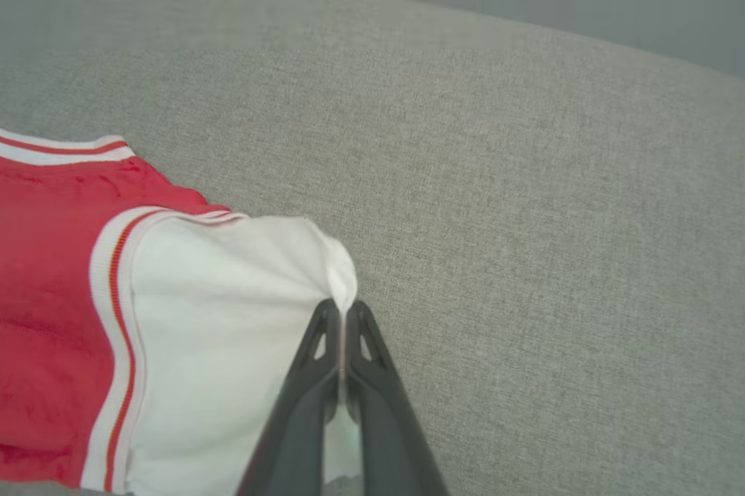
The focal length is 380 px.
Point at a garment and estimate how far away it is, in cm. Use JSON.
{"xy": [73, 308], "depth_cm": 15.0}
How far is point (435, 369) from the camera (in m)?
0.169
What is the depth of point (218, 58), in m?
0.230
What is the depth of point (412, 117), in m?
0.212
